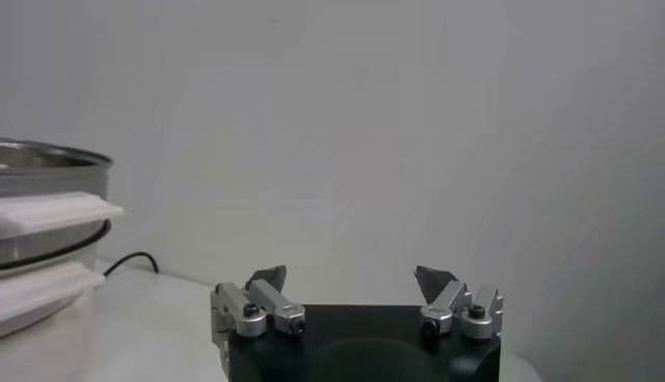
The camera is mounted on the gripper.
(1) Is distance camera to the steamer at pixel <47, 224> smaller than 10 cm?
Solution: no
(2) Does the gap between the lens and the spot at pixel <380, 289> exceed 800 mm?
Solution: no
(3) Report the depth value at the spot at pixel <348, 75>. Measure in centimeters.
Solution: Roughly 52.1 cm from the viewpoint.
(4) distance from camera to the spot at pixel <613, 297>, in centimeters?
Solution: Roughly 47.4 cm from the viewpoint.
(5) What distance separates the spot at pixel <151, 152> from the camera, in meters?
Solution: That's 0.605 m.
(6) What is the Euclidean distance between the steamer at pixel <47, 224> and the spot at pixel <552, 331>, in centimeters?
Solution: Just about 60.7 cm.
